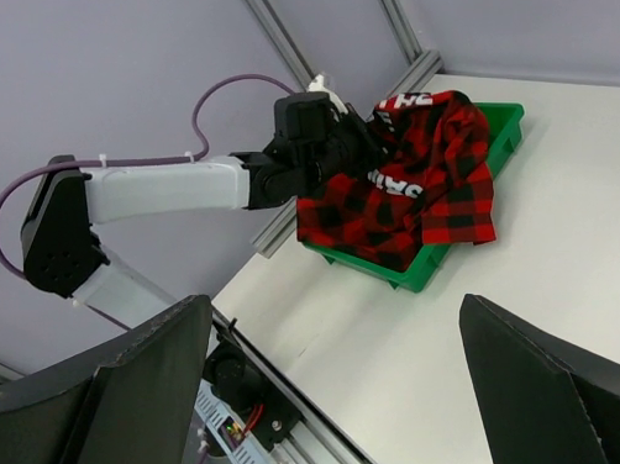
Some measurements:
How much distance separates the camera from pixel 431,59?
107.5 cm

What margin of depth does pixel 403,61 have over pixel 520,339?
101.5 cm

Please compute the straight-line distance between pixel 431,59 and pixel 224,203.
71.3 cm

